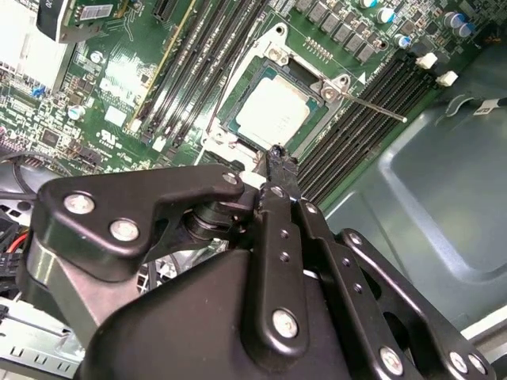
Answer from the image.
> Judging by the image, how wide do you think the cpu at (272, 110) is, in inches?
1.7 in.
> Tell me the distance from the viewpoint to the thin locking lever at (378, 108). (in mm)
226 mm.
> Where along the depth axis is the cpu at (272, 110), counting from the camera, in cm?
22.2 cm.
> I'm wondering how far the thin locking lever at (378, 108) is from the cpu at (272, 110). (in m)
0.077 m.
